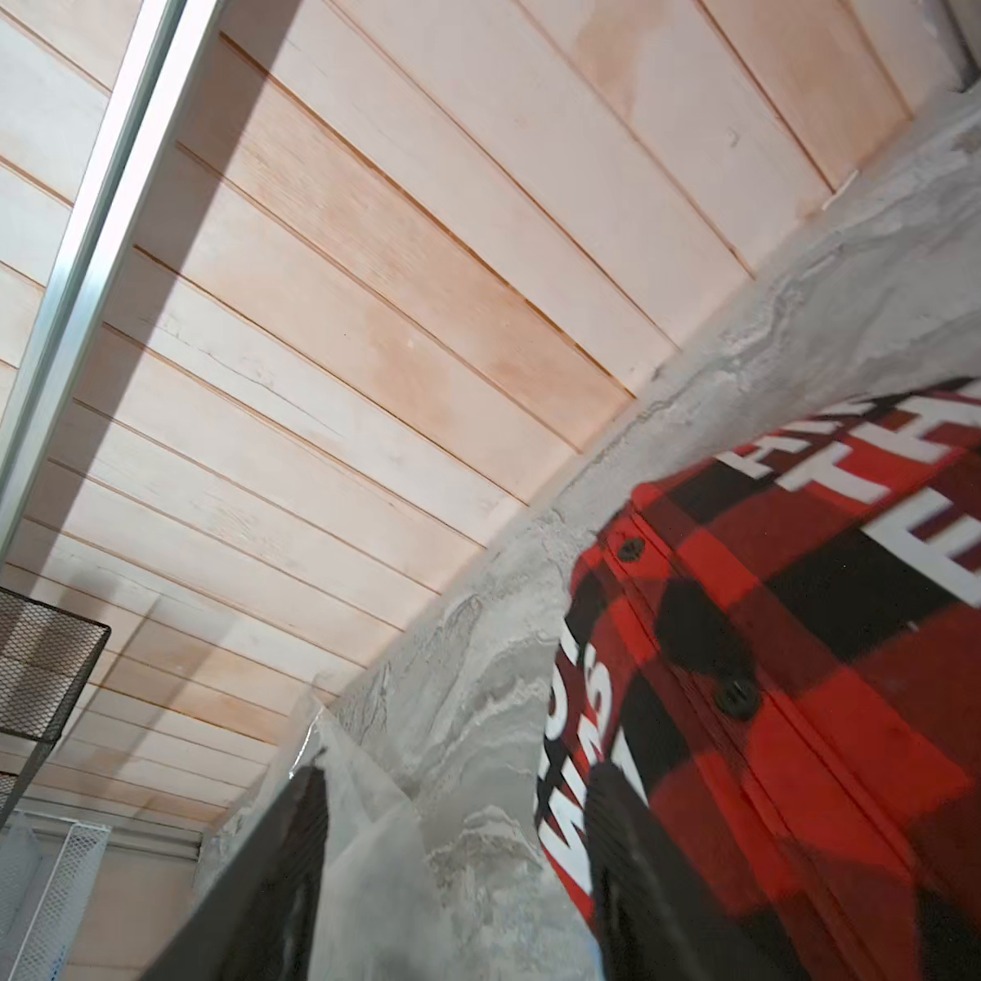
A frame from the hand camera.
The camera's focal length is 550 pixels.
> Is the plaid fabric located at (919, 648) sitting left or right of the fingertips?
Compared with the jaws, the plaid fabric located at (919, 648) is off to the right.
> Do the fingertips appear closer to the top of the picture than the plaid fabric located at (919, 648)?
No.
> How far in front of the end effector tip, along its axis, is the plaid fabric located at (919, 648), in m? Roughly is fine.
Ignoring sideways offset, the plaid fabric located at (919, 648) is ahead of the fingertips along the approach axis by 0.06 m.
